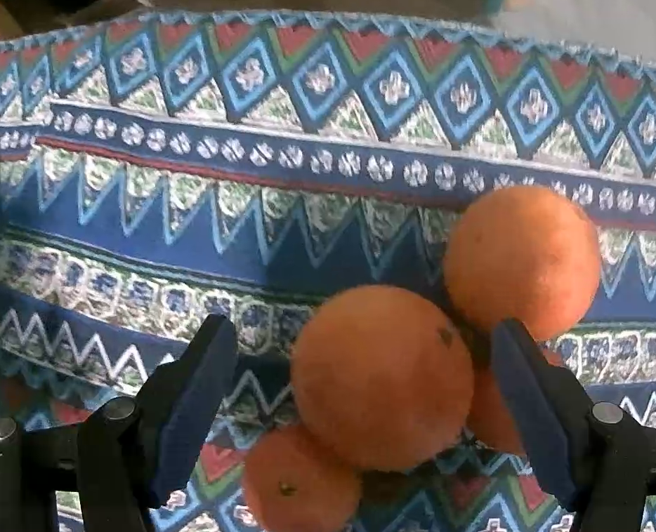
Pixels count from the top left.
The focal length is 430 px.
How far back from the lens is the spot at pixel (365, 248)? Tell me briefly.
Close to 7.7 in.

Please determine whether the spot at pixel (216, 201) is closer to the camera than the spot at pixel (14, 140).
yep

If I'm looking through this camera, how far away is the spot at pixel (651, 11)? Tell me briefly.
Depth: 25.4 in.

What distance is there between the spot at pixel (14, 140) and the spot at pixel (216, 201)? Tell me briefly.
About 6.9 in.

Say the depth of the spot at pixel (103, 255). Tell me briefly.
Roughly 7.5 in from the viewpoint.

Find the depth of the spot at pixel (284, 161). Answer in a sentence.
It's 8.0 in away.

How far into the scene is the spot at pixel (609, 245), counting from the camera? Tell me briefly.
Approximately 7.3 in.

